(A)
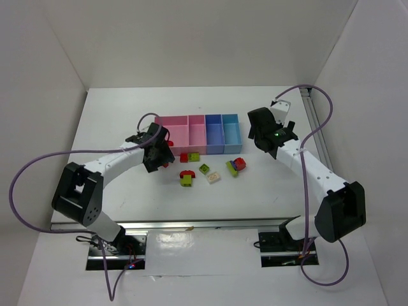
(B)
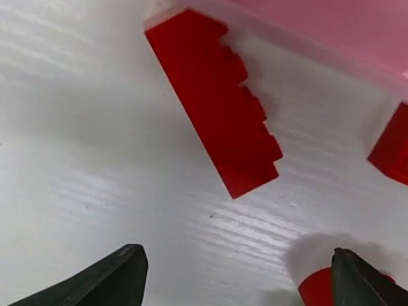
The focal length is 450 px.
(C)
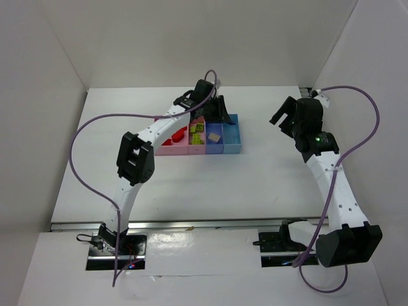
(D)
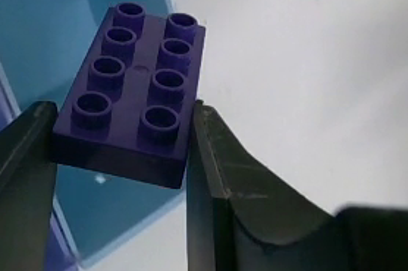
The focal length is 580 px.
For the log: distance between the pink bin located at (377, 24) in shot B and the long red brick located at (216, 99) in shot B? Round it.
around 0.07m
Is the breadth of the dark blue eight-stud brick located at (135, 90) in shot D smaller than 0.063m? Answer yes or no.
yes
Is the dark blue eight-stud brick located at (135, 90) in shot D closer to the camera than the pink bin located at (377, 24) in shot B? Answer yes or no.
yes
